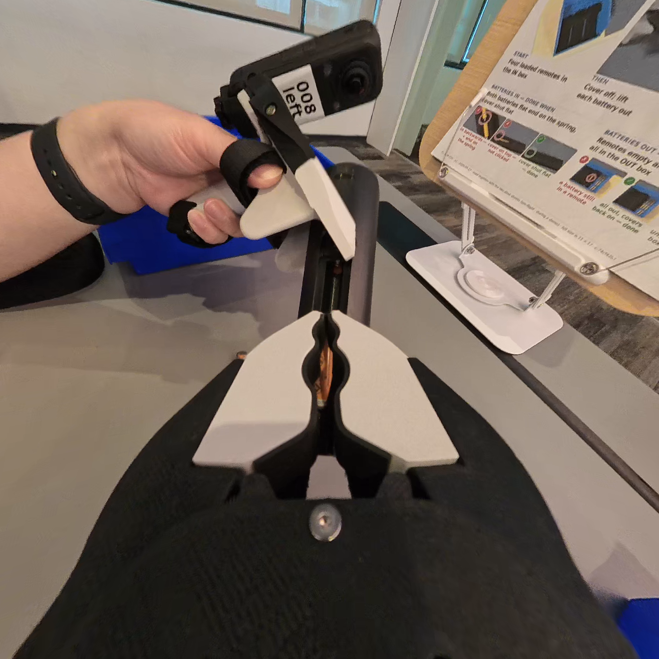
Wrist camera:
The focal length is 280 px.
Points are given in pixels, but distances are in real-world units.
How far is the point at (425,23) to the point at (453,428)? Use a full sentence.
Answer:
The distance of the point at (425,23) from the point at (453,428) is about 140 in.
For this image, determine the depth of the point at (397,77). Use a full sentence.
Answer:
Measured from the camera, the point at (397,77) is 106 in away.
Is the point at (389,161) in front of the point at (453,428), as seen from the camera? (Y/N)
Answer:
N
